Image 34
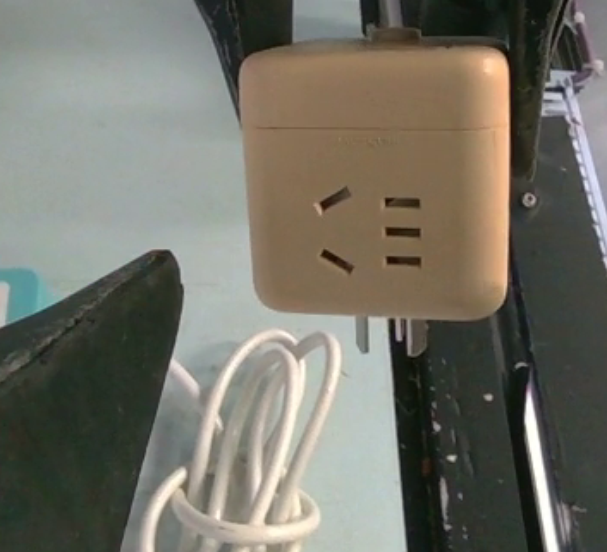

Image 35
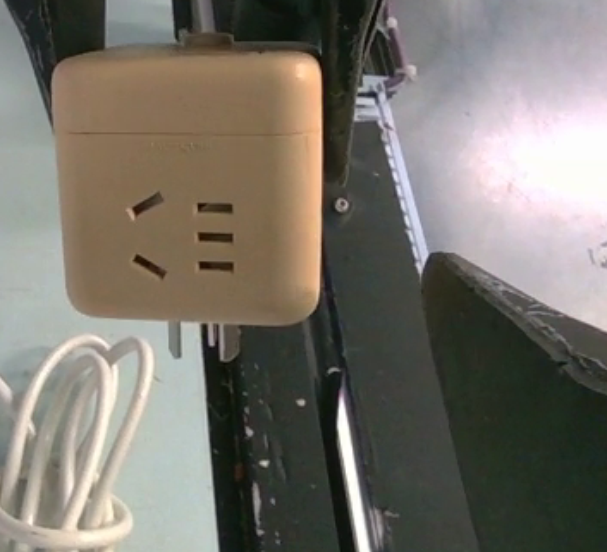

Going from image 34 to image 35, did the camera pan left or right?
Right.
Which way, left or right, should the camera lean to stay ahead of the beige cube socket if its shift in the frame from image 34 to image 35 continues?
Left.
